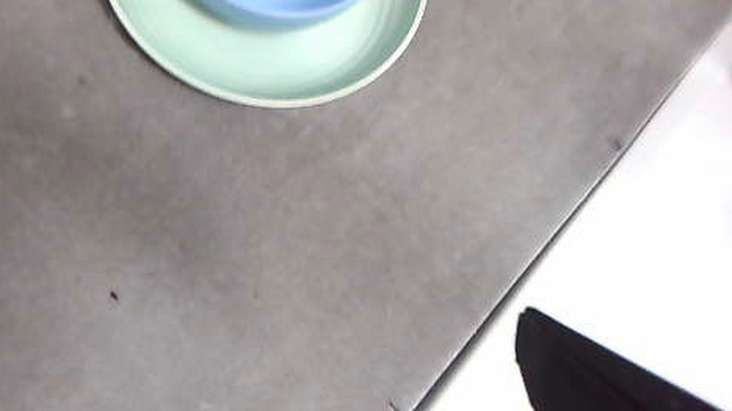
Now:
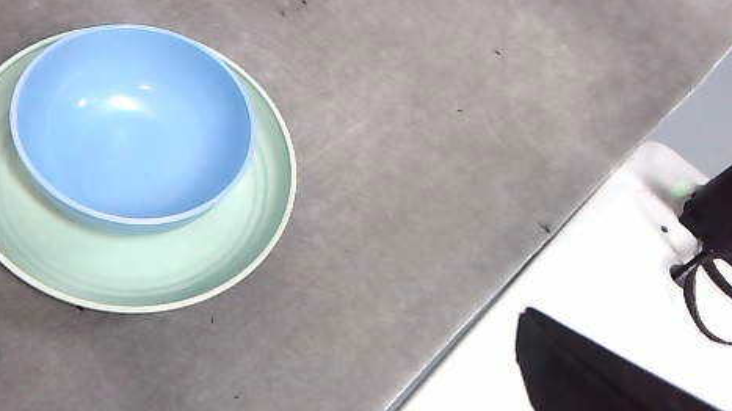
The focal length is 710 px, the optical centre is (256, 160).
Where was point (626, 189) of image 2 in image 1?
[708, 85]
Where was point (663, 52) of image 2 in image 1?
out of view
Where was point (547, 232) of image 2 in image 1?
[618, 149]
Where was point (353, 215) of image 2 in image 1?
[399, 155]
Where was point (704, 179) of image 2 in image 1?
out of view
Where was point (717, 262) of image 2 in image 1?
out of view
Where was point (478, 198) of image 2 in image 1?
[540, 117]
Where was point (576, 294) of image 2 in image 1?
[648, 218]
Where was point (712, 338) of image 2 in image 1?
out of view
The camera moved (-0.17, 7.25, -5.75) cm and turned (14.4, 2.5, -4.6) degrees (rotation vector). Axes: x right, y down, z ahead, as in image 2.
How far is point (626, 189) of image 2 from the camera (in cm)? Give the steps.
Match in image 1: (708, 85)
Lens distortion: small
Without the rotation = (708, 85) rotated by (-14.4, -2.5, 4.6) degrees = (668, 299)
Shift in y = 299 - 189 = 110 px
Pixels from centre = 299 - 160 = 139 px
Depth = (focal length * move down - pixels from centre * move ahead) / shift = (710 * 7.25 - 139 * (-5.75)) / 110 = (5147.5 - (-799.25)) / 110 = 5946.75 / 110 = 54.1 cm
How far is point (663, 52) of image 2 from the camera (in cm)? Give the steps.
Match in image 1: out of view, so can't triangulate
Depth ≈ 64.1 cm
